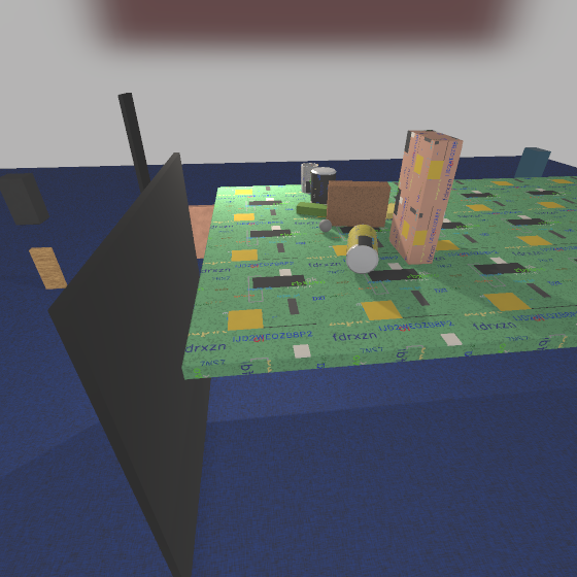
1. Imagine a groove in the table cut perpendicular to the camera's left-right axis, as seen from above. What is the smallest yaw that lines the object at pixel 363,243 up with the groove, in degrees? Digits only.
11
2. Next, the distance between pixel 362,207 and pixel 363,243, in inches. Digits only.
9.9
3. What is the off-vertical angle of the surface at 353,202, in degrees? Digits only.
0
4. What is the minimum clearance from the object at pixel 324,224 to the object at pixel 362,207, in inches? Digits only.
0.9
